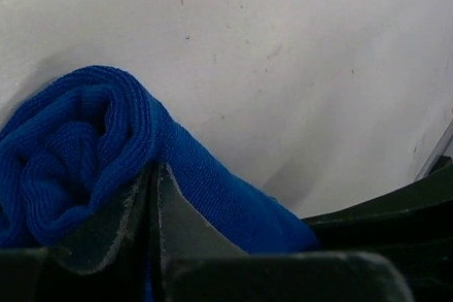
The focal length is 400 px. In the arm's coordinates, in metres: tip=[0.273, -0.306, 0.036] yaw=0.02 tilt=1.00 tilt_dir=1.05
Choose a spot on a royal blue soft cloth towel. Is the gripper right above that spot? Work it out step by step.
Royal blue soft cloth towel: at (79, 139)
Where the gripper would land: (110, 156)
Offset right in the image ≈ -0.024 m
Offset up in the image ≈ 0.011 m
Image right, in the arm's axes = (cos(yaw), sin(yaw)) = (cos(0.02), sin(0.02)) = (1.000, 0.020)
Image up, in the arm's axes = (-sin(yaw), cos(yaw)) = (-0.020, 1.000)
Move = offset right * image right + offset up * image up = -0.024 * (1.000, 0.020) + 0.011 * (-0.020, 1.000) = (-0.024, 0.011) m
New position = tip + move = (0.273, -0.306) + (-0.024, 0.011) = (0.249, -0.295) m
Distance to move = sqrt((-0.024)^2 + 0.011^2) = 0.026 m
Lined up (within 0.02 m)? 0.026 >= 0.02, so no
